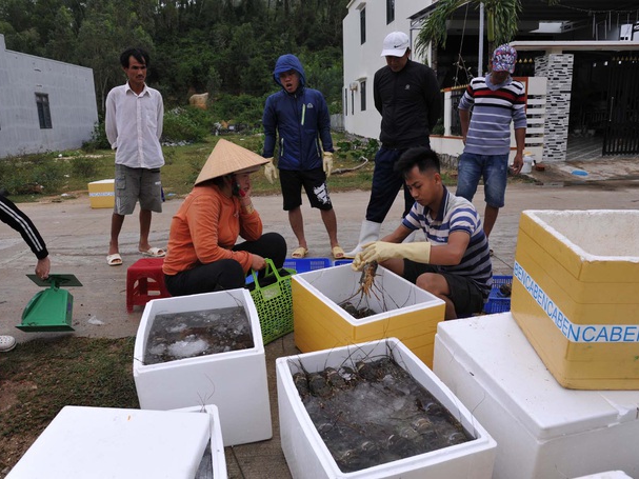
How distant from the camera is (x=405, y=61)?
13.6 feet

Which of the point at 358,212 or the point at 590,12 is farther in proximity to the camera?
the point at 590,12

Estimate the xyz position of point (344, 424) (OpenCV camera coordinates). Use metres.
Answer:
(0.08, 0.63, 1.67)

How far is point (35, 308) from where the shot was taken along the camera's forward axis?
3.12m

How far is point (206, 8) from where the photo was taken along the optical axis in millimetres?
49358

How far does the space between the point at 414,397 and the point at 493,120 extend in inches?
122

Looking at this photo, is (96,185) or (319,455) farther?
(96,185)

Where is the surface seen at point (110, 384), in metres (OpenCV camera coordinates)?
(-1.12, 0.78, 2.61)

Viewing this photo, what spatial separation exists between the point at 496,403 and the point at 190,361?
45.1 inches

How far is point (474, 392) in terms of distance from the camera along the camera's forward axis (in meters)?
1.81

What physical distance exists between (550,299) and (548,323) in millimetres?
87

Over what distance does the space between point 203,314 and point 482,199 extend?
6.11 metres

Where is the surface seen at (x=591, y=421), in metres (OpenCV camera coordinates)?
(0.83, 0.56, 1.54)

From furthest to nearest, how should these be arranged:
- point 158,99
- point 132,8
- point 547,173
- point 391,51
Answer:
1. point 132,8
2. point 547,173
3. point 158,99
4. point 391,51

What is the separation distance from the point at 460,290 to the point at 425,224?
451 millimetres

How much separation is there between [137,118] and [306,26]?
4668 cm

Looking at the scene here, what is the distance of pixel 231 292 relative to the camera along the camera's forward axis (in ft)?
8.39

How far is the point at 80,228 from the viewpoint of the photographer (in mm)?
6566

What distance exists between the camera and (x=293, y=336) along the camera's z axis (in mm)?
3193

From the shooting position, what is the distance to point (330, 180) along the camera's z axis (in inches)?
407

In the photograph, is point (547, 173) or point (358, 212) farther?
point (547, 173)

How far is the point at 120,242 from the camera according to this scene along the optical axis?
5.63 metres

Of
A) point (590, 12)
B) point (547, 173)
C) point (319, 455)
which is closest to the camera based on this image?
point (319, 455)
